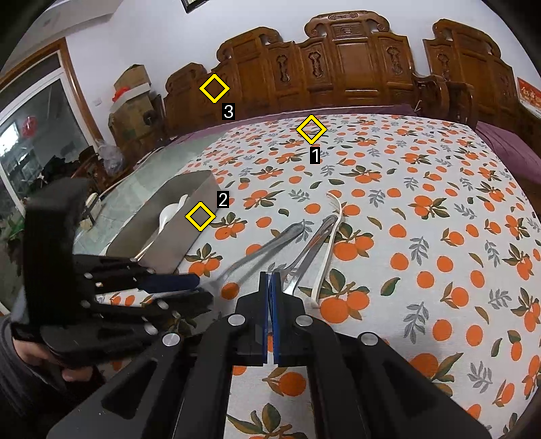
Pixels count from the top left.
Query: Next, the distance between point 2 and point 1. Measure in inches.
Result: 15.0
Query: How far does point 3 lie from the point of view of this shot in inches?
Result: 52.4
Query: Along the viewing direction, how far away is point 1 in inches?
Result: 19.6
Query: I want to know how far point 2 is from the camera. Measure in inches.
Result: 11.7
